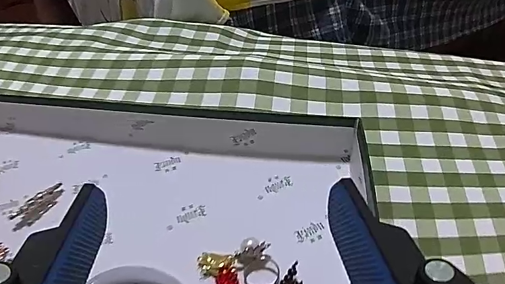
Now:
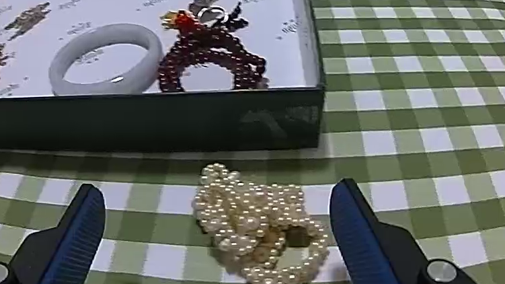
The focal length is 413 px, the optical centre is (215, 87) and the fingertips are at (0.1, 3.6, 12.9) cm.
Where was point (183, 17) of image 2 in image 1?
[227, 280]
